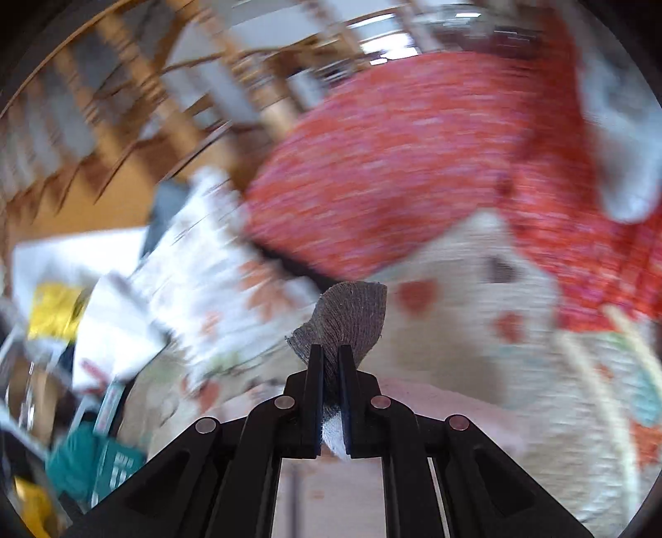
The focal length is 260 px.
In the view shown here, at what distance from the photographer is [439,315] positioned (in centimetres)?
41.8

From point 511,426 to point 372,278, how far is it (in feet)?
1.411

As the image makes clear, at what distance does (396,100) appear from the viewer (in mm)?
364

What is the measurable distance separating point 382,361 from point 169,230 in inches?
21.39

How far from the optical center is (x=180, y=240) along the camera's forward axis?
1.630 ft

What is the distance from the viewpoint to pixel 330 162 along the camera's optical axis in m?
0.441

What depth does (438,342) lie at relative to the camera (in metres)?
0.389

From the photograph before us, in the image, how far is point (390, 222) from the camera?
523 mm

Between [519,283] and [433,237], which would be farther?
[433,237]

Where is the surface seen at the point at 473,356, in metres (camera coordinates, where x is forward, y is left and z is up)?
(0.342, -0.229, -0.112)

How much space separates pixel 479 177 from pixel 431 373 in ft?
1.371

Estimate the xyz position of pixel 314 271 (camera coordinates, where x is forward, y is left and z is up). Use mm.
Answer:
(597, 30, 31)

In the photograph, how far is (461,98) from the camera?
338 mm

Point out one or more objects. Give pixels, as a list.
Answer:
- pale grey garment (621, 124)

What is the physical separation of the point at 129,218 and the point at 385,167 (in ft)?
2.411

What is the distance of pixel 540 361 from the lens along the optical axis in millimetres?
269

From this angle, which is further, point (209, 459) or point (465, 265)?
point (465, 265)

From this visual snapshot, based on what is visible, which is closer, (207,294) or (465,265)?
(465,265)
